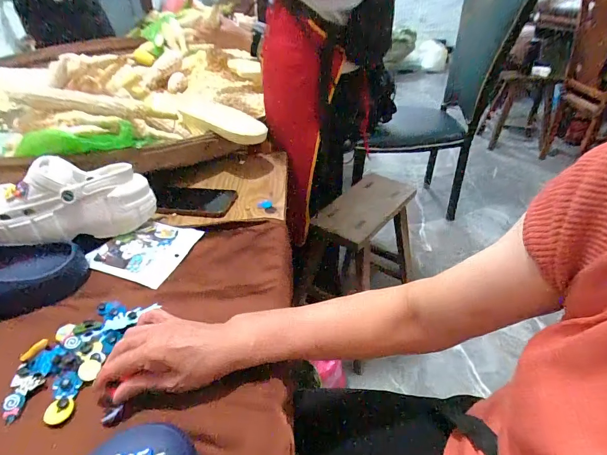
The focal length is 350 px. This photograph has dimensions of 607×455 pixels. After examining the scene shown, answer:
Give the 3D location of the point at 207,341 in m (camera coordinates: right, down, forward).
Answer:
(-0.091, 0.109, 0.339)

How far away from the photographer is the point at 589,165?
22.6cm

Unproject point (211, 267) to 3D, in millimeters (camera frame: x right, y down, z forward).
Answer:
(-130, 57, 502)

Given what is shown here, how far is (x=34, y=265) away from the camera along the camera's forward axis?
1.526 feet

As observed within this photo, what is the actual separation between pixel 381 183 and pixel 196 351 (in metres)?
0.837

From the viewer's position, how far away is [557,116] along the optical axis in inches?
92.39

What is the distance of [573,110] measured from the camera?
227.5 cm

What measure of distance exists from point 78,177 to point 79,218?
69 mm

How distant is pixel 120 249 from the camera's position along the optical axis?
20.63 inches

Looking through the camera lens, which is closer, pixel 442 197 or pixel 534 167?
pixel 442 197

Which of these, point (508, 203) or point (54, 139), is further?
point (508, 203)

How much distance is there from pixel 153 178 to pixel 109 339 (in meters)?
0.342

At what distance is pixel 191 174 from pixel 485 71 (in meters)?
1.691

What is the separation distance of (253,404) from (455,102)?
1.835 metres

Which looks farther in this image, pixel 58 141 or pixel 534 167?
pixel 534 167

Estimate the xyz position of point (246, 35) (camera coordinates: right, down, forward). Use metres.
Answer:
(-0.175, -0.586, 1.084)

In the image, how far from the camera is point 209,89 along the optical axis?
1.022m

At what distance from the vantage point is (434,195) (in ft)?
6.557

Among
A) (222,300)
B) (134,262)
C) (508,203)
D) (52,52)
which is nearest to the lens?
(222,300)

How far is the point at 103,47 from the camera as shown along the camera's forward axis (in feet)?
5.129

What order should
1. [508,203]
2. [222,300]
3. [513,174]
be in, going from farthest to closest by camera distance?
[513,174] > [508,203] > [222,300]

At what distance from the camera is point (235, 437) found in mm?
317

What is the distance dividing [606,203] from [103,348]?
47.3cm
